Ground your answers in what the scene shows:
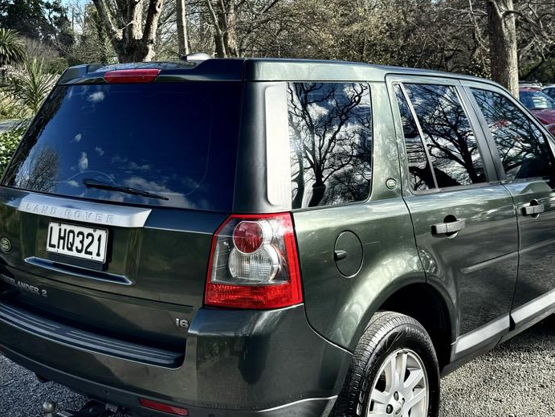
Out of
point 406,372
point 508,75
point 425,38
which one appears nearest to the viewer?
point 406,372

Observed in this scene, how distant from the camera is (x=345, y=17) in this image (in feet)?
73.8

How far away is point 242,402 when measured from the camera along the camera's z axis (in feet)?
7.28

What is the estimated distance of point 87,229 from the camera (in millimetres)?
2518

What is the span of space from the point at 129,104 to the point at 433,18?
23495mm

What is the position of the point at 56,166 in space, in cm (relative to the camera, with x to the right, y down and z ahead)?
(-98, -19, 278)

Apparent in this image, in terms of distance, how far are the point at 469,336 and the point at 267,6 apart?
14.6 meters

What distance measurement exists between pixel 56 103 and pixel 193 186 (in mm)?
1089

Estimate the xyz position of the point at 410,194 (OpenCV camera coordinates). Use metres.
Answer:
(0.59, -0.07, 2.80)

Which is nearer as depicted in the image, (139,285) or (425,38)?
(139,285)

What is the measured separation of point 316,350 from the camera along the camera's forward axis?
7.57 ft

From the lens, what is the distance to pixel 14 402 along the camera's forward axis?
3585mm

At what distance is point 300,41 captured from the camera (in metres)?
21.4

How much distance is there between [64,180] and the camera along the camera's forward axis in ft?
8.88

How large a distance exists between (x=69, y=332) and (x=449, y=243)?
1.72 metres

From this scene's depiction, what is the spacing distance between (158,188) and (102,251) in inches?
13.6

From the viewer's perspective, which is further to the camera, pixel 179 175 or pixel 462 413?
pixel 462 413

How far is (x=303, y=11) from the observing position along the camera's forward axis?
2026cm

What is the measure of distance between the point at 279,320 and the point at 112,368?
692 millimetres

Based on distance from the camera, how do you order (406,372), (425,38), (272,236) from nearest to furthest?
1. (272,236)
2. (406,372)
3. (425,38)

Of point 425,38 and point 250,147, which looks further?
point 425,38

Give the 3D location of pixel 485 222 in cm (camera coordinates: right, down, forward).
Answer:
(105, 7, 318)

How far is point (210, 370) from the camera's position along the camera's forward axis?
220cm
